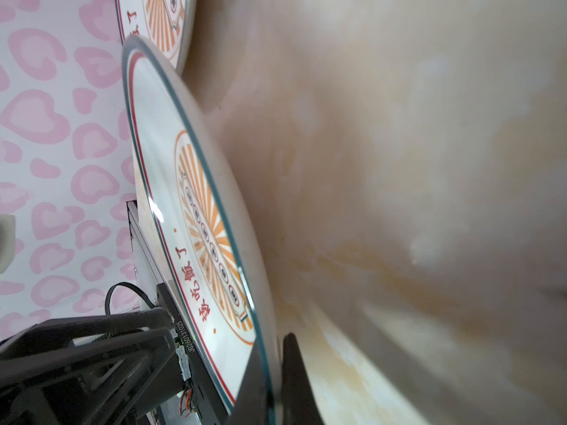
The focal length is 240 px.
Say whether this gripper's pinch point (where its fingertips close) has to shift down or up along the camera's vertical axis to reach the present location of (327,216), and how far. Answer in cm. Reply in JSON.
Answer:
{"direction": "up", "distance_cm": 4.9}

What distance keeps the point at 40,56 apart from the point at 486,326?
1.718 feet

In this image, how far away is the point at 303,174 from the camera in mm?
104

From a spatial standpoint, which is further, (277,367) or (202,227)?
(202,227)

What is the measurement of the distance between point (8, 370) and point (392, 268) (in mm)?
170

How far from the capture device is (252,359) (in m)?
0.078

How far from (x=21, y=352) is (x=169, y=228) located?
0.363ft

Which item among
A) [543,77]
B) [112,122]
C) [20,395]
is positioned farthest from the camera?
[112,122]

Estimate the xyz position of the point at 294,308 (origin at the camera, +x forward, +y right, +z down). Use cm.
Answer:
(12.6, 0.6, 4.7)

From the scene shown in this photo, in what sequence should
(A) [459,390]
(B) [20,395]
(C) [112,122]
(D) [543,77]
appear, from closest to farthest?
(D) [543,77] → (A) [459,390] → (B) [20,395] → (C) [112,122]

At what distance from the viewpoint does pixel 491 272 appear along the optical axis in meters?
0.063

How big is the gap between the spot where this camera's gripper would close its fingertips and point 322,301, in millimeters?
30

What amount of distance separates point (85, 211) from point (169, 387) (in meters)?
0.352

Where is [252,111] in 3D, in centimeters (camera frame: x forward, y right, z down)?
(12.2, -1.6, -4.9)

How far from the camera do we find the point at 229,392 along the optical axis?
0.519ft

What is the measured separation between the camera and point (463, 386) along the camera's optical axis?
7.3 centimetres

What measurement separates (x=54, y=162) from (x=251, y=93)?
1.459 feet

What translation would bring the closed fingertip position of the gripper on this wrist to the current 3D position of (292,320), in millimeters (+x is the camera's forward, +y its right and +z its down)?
(35, 8, 4)

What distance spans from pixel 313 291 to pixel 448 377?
0.178 ft

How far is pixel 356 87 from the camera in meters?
0.079

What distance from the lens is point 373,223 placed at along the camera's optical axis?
0.085 m

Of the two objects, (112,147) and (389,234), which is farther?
(112,147)

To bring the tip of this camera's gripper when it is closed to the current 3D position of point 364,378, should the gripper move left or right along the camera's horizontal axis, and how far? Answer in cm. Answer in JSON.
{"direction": "right", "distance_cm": 3.7}

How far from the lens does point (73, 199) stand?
0.414m

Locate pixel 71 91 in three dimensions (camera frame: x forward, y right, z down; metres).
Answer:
(0.352, -0.329, -0.175)

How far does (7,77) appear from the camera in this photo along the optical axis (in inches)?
12.08

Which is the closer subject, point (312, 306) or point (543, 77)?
point (543, 77)
